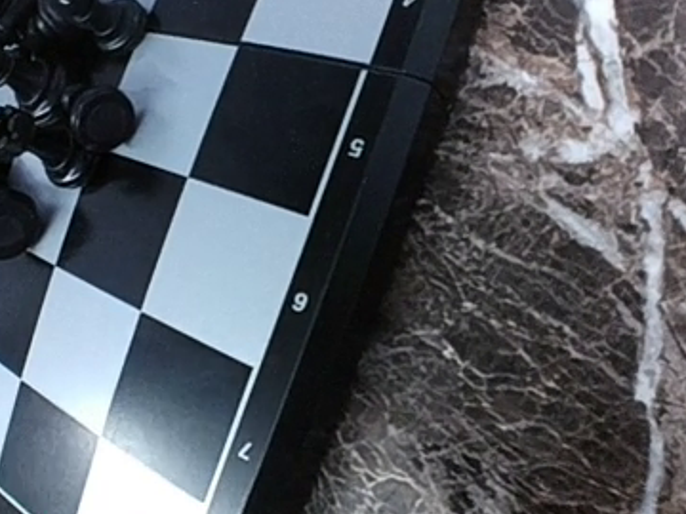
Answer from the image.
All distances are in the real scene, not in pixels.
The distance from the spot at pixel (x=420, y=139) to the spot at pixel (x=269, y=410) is 0.061 meters.
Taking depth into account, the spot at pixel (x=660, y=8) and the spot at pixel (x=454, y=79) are 0.048 meters apart.
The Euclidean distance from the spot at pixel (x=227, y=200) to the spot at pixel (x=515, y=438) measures 0.076 meters.
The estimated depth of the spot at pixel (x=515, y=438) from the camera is 0.122 meters.
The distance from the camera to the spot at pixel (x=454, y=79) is 0.134 meters.
